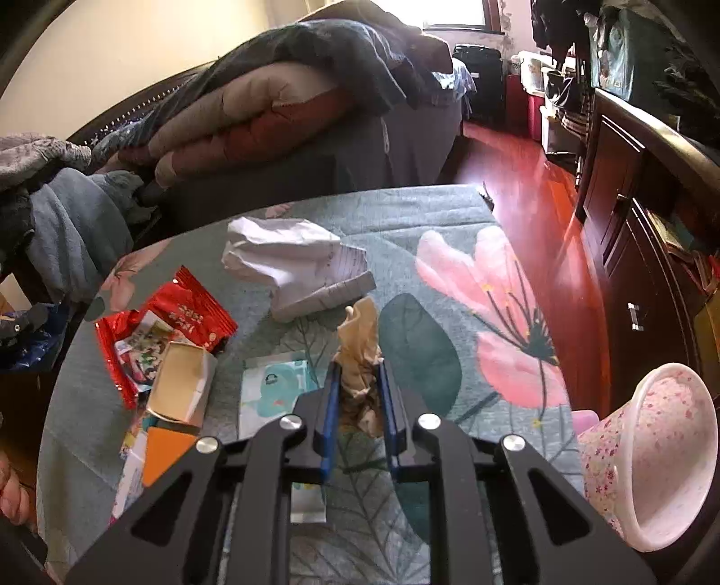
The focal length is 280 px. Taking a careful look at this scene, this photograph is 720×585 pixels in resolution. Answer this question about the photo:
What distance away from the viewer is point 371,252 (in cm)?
21.7

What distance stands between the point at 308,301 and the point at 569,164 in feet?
6.285

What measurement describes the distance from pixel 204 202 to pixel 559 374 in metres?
0.683

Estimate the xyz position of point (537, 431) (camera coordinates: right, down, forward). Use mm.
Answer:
(92, 70, 111)

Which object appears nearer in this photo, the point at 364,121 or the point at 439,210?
the point at 439,210

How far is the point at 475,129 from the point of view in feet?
5.838

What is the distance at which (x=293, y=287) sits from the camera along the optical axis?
16.5cm

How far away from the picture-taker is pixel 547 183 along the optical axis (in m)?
1.179

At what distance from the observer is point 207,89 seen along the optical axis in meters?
0.362

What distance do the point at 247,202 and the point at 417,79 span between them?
19.37 inches

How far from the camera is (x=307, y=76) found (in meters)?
0.297

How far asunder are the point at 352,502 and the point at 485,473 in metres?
0.076

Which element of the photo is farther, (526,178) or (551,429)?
(526,178)

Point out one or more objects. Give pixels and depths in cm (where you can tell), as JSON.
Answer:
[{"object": "white paper ball", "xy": [293, 261], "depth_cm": 16.9}, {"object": "pink patterned bin", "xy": [652, 455]}, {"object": "small open box", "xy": [179, 386], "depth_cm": 14.1}, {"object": "flat packet", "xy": [269, 396], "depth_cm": 13.6}, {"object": "red wrapper", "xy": [179, 324], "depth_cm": 18.4}, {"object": "brown crumpled tissue", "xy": [357, 346], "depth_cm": 11.5}]

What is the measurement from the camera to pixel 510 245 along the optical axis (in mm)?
200

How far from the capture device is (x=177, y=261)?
27.0 cm

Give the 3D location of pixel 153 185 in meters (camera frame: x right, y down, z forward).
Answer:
(-0.589, -0.320, 0.569)

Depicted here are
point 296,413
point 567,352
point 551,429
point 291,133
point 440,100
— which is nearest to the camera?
point 296,413
